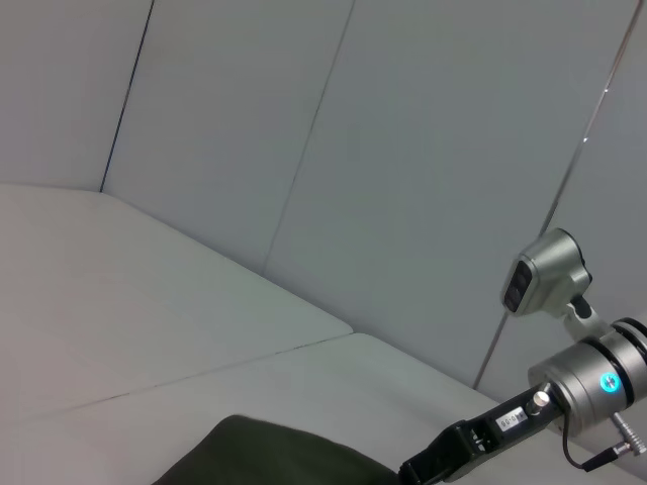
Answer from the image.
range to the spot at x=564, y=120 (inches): 30.7
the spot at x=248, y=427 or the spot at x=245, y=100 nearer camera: spot at x=248, y=427
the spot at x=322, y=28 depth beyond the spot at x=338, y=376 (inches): 9.2
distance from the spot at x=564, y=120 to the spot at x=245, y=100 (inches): 19.5
